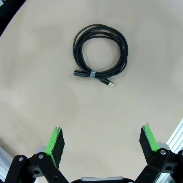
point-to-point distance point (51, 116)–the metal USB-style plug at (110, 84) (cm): 17.5
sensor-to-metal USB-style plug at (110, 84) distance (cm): 34.0
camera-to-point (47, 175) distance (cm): 7.4
